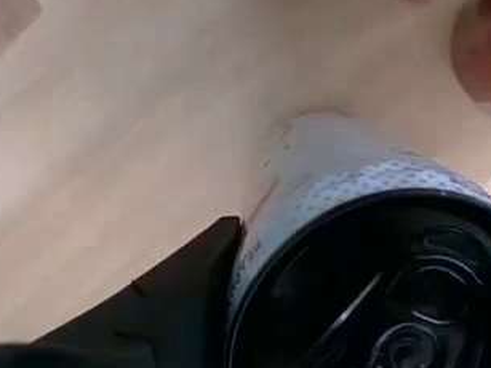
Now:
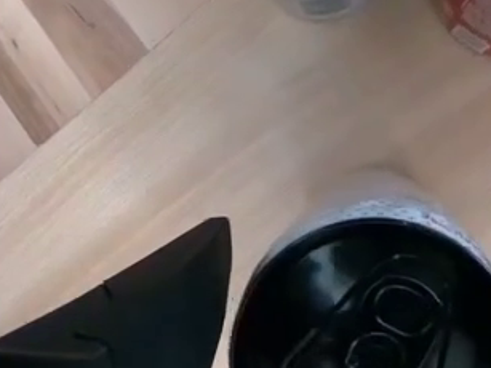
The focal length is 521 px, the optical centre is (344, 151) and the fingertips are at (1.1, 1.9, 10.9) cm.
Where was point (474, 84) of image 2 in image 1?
[392, 27]
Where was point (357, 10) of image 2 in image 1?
out of view
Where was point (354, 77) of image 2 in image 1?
[266, 26]
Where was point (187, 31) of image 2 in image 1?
out of view
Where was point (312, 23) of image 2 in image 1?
out of view
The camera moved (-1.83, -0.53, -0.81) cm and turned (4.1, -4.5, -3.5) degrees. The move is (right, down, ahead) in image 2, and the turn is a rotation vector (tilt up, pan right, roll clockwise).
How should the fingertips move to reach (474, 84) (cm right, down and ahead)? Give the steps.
Same point in image 1: (392, 27)
Lens distortion: small
Without the rotation = (392, 27) rotated by (-4.1, 4.5, 3.5) degrees = (439, 69)
Disparity in x = 439 − 474 = -35 px
Pixels from centre = 439 − 344 = 95 px
Depth = (focal length × move right − pixels from centre × move ahead) / disparity = (521 × (-1.83) − 95 × (-0.81)) / (-35) = (-953.43 − (-76.95)) / (-35) = -876.48 / (-35) = 25.0 cm
Right of the camera = (x − centre x) × depth / focal length = (474 − 344) × 25.0 / 521 = 6.2 cm
Down from the camera = (y − centre y) × depth / focal length = (84 − 151) × 25.0 / 521 = -3.2 cm
Offset = (right, down, depth) − fingertips = (6.2, -3.2, 25.0) − (1.1, 1.9, 10.9) = (5.1, -5.1, 14.1) cm
Between the fingers? no
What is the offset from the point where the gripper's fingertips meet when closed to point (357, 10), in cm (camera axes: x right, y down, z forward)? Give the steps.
Same point in image 1: out of view, so can't triangulate
Estimated depth ≈ 24.3 cm
Right of the camera = (x − centre x) × depth / focal length = (357 − 344) × 24.3 / 521 = 0.6 cm
Down from the camera = (y − centre y) × depth / focal length = (10 − 151) × 24.3 / 521 = -6.6 cm
Offset = (right, down, depth) − fingertips = (0.6, -6.6, 24.3) − (1.1, 1.9, 10.9) = (-0.5, -8.5, 13.4) cm
Between the fingers? no
